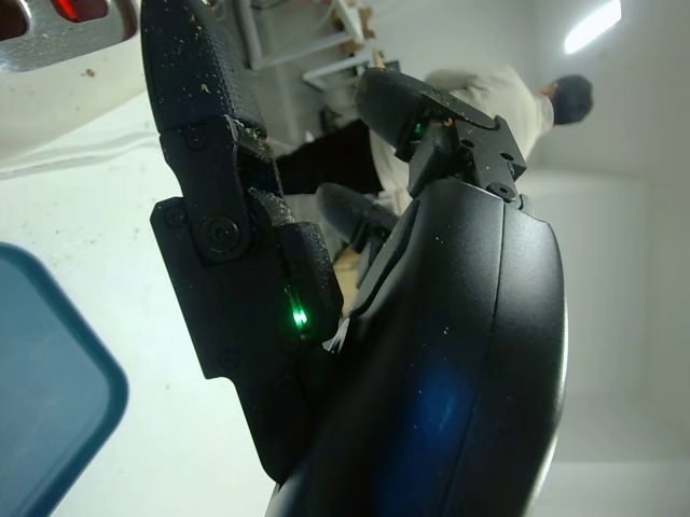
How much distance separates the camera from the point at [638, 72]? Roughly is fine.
2.3 m
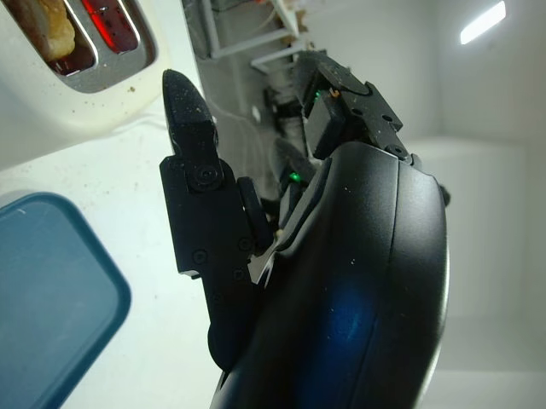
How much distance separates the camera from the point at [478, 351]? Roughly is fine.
2.8 m
